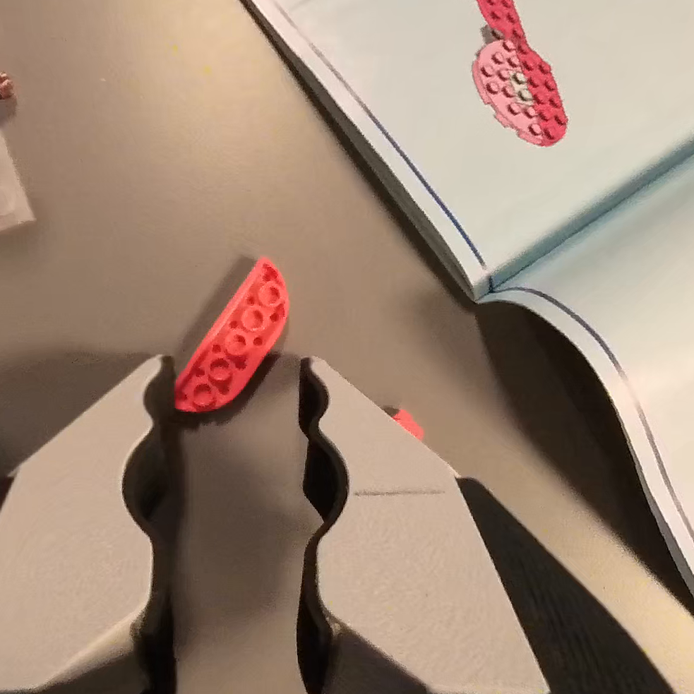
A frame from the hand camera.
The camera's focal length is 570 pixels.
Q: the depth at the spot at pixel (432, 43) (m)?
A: Its depth is about 0.177 metres.
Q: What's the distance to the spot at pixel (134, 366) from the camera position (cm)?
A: That's 14.9 centimetres.
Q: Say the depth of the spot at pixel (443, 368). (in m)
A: 0.163 metres from the camera.
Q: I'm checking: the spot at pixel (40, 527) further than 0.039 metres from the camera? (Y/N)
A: Y
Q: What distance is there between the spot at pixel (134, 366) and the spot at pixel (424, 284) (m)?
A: ~0.083 metres
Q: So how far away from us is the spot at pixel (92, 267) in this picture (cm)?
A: 15.3 centimetres.
